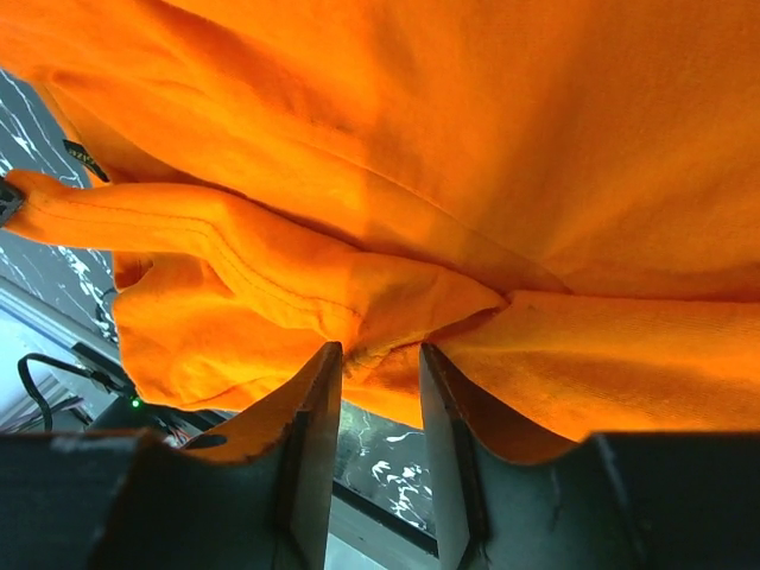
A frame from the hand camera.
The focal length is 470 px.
Q: The small dark label at (75, 149) is where the orange cloth at (511, 183) has to end up. Which way does it move, left or right?
(1) right
(2) left
A: 2
Q: Tell me whether the orange cloth at (511, 183) has to head closer to the camera or farther from the camera to reach the small dark label at (75, 149).
(1) closer
(2) farther
A: 2
